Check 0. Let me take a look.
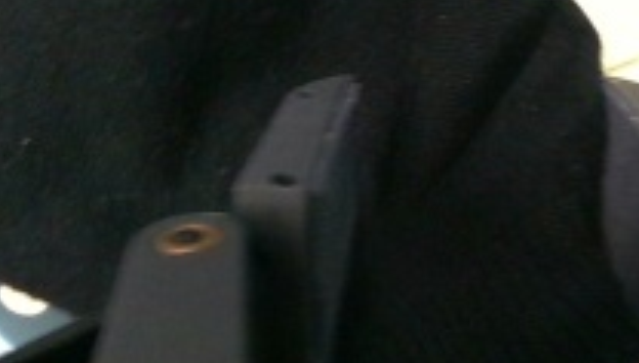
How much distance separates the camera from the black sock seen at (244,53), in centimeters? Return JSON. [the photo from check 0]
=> {"result_cm": 11.2}
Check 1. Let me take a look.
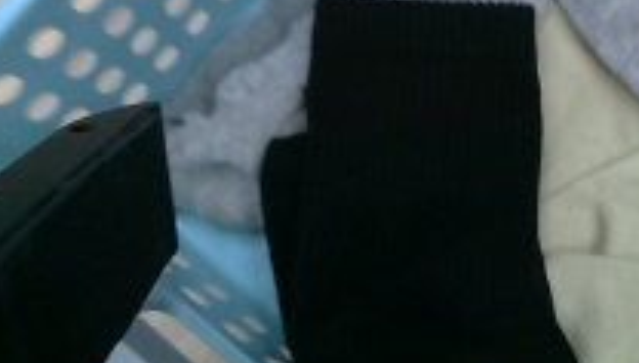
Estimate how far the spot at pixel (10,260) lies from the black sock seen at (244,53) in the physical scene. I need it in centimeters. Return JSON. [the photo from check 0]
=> {"result_cm": 4.9}
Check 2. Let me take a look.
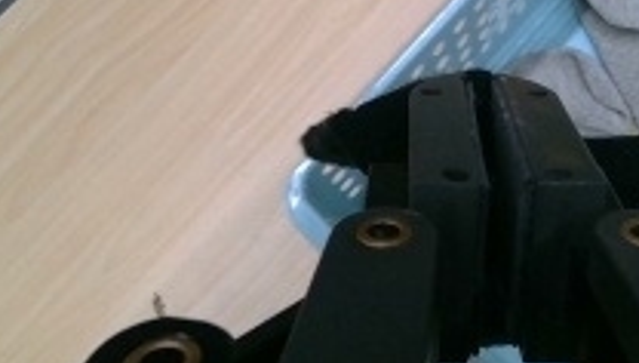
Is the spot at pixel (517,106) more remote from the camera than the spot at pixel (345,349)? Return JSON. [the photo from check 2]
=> {"result": true}
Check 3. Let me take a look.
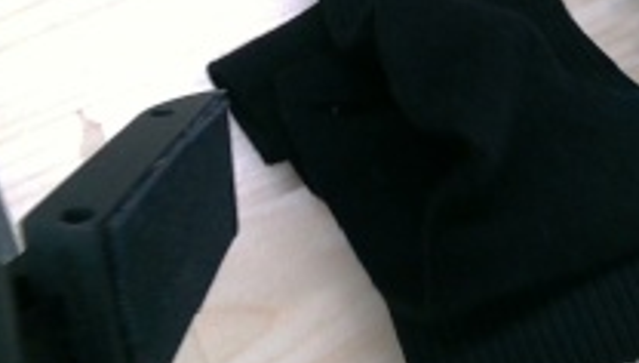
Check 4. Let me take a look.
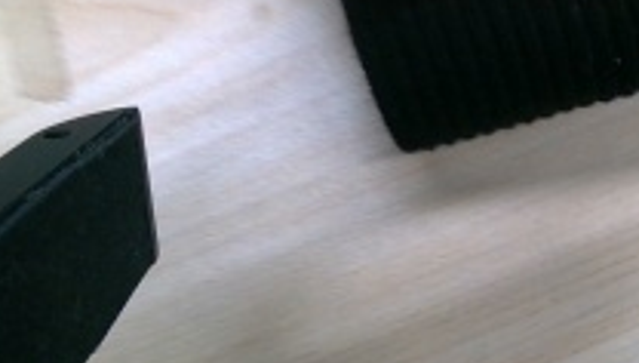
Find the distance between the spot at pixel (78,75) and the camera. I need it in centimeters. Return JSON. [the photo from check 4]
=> {"result_cm": 14.1}
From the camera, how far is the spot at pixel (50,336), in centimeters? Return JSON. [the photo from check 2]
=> {"result_cm": 40.6}
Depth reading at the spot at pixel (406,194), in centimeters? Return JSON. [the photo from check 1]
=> {"result_cm": 19.4}
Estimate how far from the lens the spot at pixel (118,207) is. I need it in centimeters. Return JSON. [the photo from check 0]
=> {"result_cm": 11.4}
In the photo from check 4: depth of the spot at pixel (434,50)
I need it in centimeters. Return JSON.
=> {"result_cm": 10.0}
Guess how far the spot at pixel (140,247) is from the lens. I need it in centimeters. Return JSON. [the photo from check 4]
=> {"result_cm": 9.3}
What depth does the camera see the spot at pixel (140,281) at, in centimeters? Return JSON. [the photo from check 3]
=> {"result_cm": 8.0}
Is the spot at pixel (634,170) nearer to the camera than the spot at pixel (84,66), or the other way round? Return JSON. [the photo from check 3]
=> {"result": "spot at pixel (634,170)"}
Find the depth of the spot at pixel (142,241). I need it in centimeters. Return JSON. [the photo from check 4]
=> {"result_cm": 9.5}
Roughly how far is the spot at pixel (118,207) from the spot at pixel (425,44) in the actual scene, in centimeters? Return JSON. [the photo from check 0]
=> {"result_cm": 5.6}
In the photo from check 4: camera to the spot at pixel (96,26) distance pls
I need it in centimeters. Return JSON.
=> {"result_cm": 14.3}
